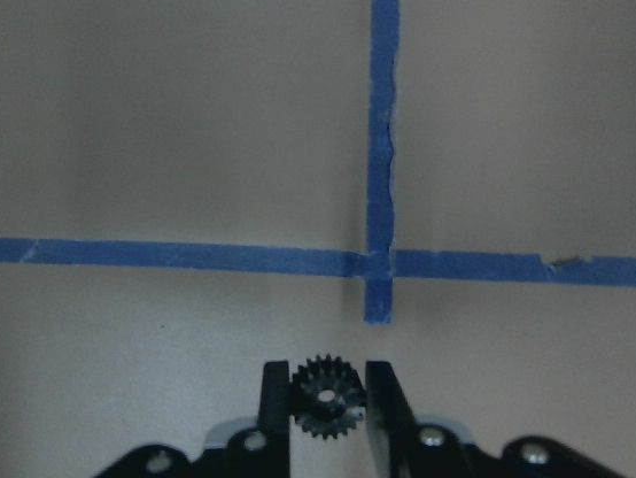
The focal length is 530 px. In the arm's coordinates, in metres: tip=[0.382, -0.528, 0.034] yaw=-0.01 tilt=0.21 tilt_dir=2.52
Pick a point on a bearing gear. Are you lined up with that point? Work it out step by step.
Bearing gear: at (323, 392)
Going straight down, the gripper lands at: (327, 394)
Gap right in the image ≈ -0.001 m
Gap up in the image ≈ 0.002 m
Image right, in the arm's axes = (cos(yaw), sin(yaw)) = (cos(-0.01), sin(-0.01)) = (1.000, -0.010)
Image up, in the arm's axes = (-sin(yaw), cos(yaw)) = (0.010, 1.000)
Move = gap right · image right + gap up · image up = -0.001 · (1.000, -0.010) + 0.002 · (0.010, 1.000) = (-0.001, 0.002) m
Goal = tip + move = (0.382, -0.528) + (-0.001, 0.002) = (0.381, -0.526) m
Length of the move = √((-0.001)² + 0.002²) = 0.002 m
Lined up (within 0.02 m)? 0.002 < 0.02, so yes
